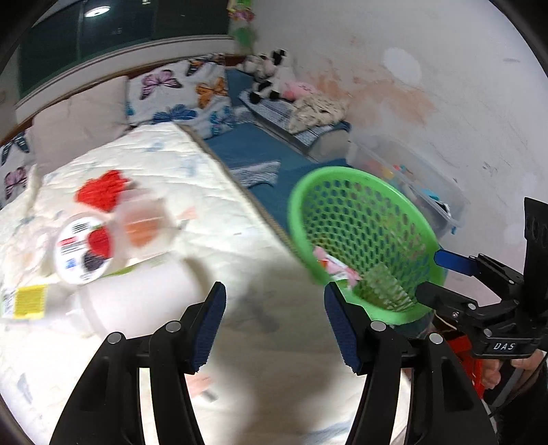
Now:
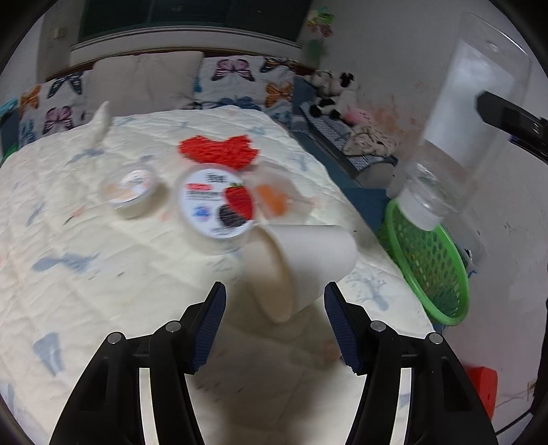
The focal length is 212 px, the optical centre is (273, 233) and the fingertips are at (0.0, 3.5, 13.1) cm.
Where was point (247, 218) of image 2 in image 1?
[105, 258]
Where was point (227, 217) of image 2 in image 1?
[89, 263]
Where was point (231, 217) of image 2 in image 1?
[91, 261]
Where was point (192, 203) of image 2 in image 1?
[65, 258]
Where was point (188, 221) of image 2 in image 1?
[63, 274]
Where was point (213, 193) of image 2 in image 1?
[78, 243]
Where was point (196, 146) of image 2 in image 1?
[82, 193]
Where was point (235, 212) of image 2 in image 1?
[95, 255]
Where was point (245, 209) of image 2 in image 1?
[104, 249]
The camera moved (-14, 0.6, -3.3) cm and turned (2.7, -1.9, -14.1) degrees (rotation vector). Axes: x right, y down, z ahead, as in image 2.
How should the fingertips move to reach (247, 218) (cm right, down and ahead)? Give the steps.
Same point in image 1: (105, 258)
Lens distortion: too large to triangulate
Depth by eye ≈ 19.9 cm
Right of the camera = (x - centre x) * depth / focal length = (247 - 273) * 19.9 / 212 = -2.4 cm
Down from the camera = (y - centre y) * depth / focal length = (218 - 233) * 19.9 / 212 = -1.4 cm
From the fingertips = (right, down, depth) - fingertips = (-2.4, -1.4, 19.9) - (0.0, 3.5, 13.1) = (-2.4, -4.9, 6.8) cm
Between the fingers? no
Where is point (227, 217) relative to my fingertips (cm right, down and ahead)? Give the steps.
Same point in image 1: (89, 263)
Lens distortion: too large to triangulate
Depth by eye ≈ 18.7 cm
Right of the camera = (x - centre x) * depth / focal length = (227 - 273) * 18.7 / 212 = -4.1 cm
Down from the camera = (y - centre y) * depth / focal length = (217 - 233) * 18.7 / 212 = -1.4 cm
From the fingertips = (right, down, depth) - fingertips = (-4.1, -1.4, 18.7) - (0.0, 3.5, 13.1) = (-4.1, -4.9, 5.6) cm
Between the fingers? no
